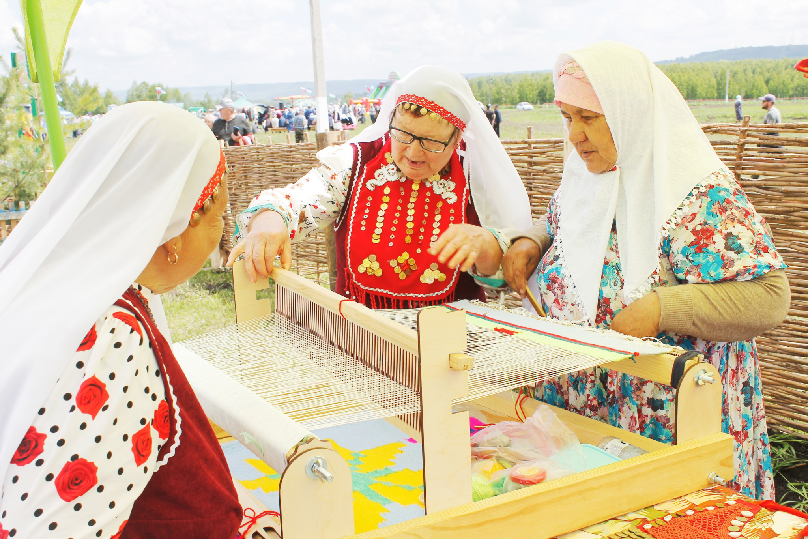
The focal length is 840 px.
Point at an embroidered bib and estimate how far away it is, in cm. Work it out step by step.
Location: (402, 230)
Endpoints: (389, 141), (389, 296)
Size in pixels = 296 - 141 = 155 px
True size: about 40.6 cm
Distance from the camera = focal length * true size / size in pixels = 840 * 40.6 / 155 = 220.0 cm
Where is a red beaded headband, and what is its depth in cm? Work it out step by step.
Location: (210, 189)
Endpoints: (192, 224), (224, 152)
Size in pixels = sqrt((224 - 192)^2 + (224 - 152)^2) = 79 px
True size: about 13.1 cm
Distance from the camera = focal length * true size / size in pixels = 840 * 13.1 / 79 = 139.3 cm
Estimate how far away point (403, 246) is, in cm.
217.1
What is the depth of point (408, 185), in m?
2.236
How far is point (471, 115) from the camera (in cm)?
220.3
